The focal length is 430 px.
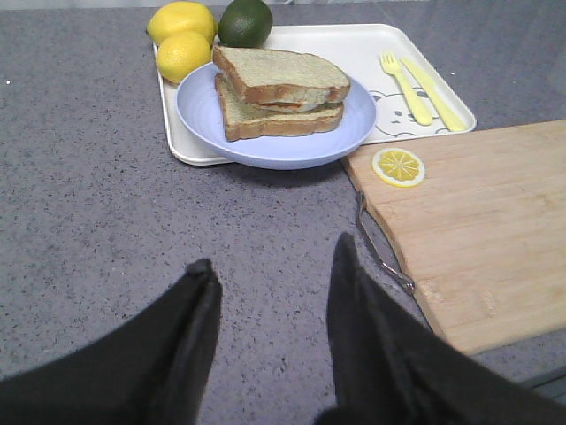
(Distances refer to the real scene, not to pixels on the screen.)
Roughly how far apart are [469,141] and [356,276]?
456 millimetres

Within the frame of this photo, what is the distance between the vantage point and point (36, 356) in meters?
0.311

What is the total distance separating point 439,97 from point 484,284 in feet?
0.952

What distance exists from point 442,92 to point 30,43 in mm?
546

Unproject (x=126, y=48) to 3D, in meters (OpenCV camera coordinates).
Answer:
(-0.209, -0.192, 0.582)

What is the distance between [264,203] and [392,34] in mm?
406

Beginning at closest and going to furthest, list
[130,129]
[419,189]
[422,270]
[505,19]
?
[422,270], [419,189], [130,129], [505,19]

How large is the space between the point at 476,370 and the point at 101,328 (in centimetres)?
31.6

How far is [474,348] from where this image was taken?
340 mm

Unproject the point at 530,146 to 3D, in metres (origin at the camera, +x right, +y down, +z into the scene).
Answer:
(0.290, -0.054, 0.516)

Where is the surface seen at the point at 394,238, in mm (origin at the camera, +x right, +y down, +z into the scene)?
(103, 42, 403)

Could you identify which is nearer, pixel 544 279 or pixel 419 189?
pixel 544 279

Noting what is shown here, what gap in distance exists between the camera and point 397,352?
0.255ft

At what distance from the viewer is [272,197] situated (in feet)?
1.438

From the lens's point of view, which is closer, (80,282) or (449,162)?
(80,282)

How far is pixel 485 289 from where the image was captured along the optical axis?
14.77 inches

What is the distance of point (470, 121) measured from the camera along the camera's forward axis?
0.545m

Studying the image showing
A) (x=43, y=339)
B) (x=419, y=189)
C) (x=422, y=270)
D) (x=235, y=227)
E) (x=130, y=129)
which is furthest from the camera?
(x=130, y=129)

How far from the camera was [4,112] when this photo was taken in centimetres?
47.4

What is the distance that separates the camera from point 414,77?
2.009 ft

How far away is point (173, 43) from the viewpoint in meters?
0.514

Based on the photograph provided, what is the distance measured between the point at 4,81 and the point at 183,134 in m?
0.226

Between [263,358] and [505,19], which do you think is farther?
[505,19]
